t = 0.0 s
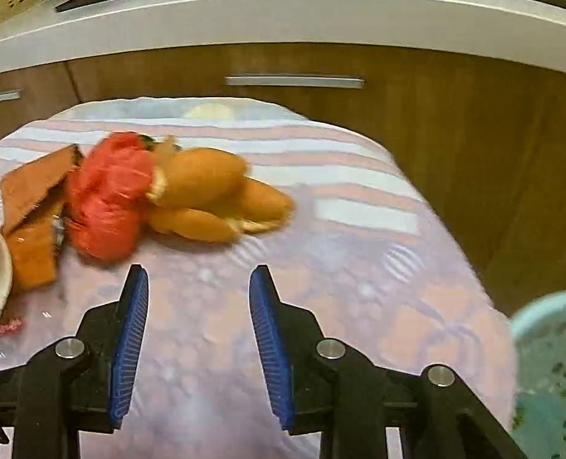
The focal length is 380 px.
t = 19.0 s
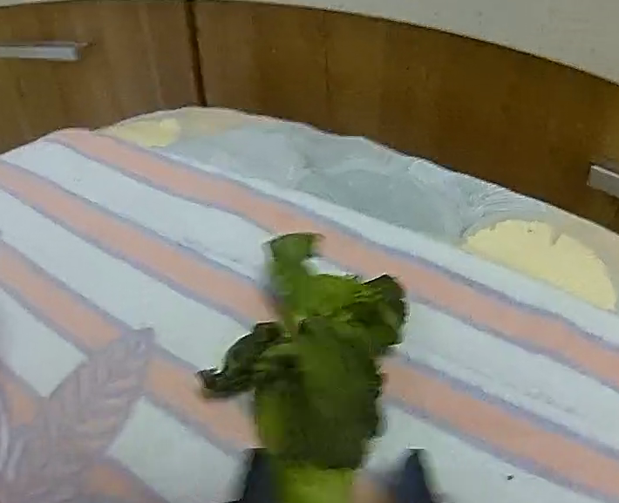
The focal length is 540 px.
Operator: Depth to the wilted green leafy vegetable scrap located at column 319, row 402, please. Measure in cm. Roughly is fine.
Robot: 11
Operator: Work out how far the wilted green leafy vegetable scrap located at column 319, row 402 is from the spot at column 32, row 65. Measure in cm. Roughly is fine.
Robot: 43
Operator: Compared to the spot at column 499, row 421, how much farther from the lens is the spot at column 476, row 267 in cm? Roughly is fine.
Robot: 4
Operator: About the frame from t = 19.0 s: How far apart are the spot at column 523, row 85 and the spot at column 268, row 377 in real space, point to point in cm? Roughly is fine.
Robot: 16
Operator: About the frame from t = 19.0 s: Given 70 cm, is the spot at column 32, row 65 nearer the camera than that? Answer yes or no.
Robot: Yes.
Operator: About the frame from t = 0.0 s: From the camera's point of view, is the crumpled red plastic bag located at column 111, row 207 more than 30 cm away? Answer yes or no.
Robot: No.
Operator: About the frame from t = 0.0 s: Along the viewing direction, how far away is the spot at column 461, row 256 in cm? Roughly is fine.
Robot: 23
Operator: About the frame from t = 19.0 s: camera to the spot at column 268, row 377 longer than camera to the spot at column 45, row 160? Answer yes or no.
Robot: No.
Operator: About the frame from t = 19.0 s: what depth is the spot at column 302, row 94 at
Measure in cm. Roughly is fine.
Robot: 28
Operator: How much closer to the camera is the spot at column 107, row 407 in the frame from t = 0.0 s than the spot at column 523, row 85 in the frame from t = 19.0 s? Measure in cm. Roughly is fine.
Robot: 14
